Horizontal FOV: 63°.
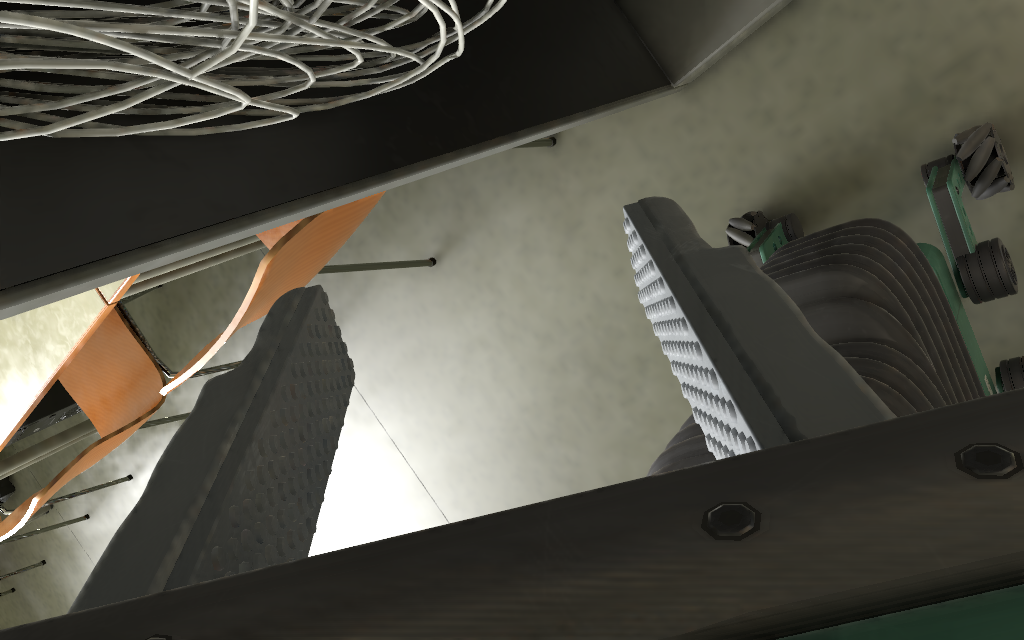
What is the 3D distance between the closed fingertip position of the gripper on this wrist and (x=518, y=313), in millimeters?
1850

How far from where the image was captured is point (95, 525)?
11.426ft

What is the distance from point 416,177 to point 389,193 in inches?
47.62

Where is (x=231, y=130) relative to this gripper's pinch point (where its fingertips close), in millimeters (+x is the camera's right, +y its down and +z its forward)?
(-226, -151, 507)

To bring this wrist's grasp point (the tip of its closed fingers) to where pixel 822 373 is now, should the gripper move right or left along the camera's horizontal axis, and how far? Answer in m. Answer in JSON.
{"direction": "right", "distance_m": 0.044}

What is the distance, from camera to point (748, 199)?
5.449 feet

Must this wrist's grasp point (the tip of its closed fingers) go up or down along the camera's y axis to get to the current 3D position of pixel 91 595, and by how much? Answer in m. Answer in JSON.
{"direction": "down", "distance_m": 0.039}

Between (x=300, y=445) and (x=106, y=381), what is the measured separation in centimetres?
235.0

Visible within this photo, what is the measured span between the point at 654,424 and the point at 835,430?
6.213 ft

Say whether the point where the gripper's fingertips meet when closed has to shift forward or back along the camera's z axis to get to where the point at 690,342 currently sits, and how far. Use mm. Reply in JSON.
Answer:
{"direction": "back", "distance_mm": 61}

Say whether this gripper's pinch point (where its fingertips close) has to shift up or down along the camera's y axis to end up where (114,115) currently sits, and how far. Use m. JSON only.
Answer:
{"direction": "up", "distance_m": 0.158}

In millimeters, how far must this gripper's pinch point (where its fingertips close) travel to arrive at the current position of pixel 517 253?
1799

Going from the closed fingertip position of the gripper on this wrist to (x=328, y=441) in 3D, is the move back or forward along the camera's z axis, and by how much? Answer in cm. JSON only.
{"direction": "back", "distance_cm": 2.7}

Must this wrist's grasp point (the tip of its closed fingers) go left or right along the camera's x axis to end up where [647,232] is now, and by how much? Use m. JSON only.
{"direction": "right", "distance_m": 0.032}

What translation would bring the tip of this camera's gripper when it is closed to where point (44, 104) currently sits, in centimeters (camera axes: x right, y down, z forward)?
(-30.4, -13.7, 36.9)

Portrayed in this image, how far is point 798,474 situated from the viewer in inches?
2.78

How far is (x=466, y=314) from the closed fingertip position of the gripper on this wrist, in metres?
1.935

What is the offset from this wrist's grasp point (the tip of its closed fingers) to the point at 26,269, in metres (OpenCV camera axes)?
(-0.320, -0.028, 0.375)

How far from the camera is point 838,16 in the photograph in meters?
1.473

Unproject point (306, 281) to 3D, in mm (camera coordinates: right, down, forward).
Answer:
(-392, -73, 1592)
